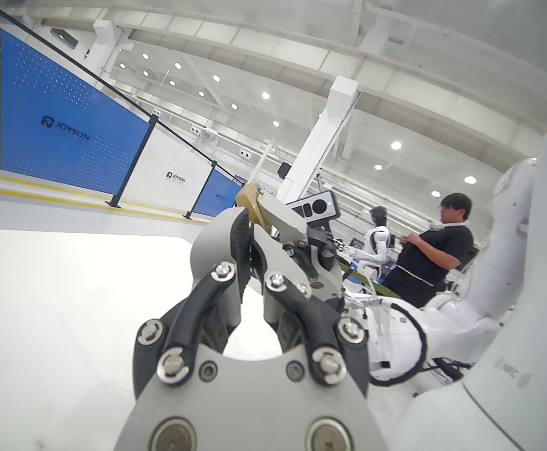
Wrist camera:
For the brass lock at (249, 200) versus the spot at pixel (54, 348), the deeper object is the spot at pixel (54, 348).
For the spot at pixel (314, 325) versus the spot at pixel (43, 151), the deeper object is the spot at pixel (43, 151).
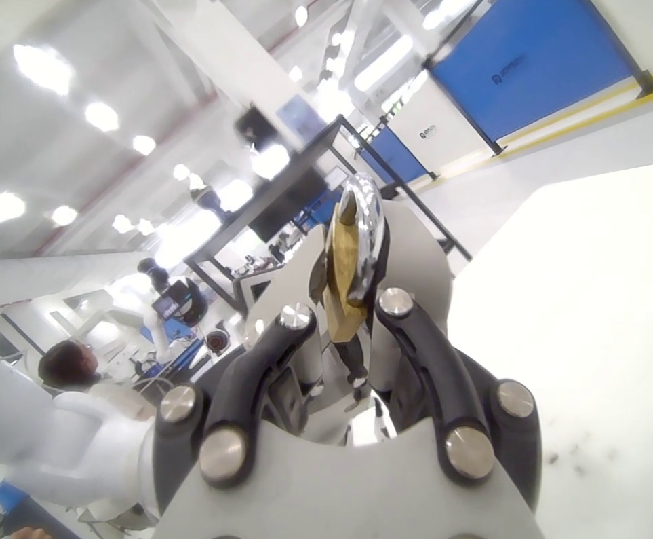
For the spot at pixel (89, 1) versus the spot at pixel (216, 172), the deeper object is the spot at pixel (216, 172).
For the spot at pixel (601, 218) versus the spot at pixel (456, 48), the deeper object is the spot at pixel (456, 48).
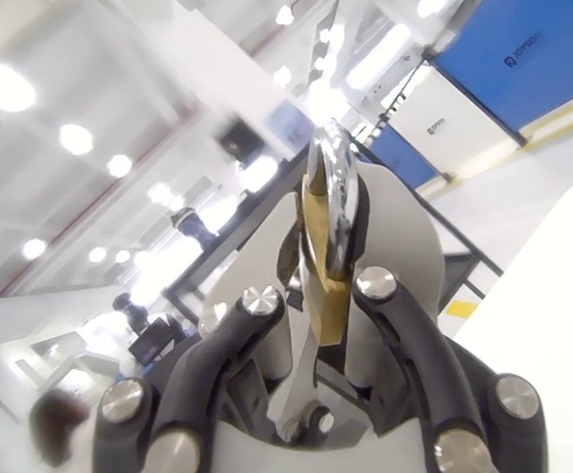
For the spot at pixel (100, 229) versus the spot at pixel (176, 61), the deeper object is the spot at pixel (100, 229).
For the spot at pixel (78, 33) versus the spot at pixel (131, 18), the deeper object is the spot at pixel (78, 33).
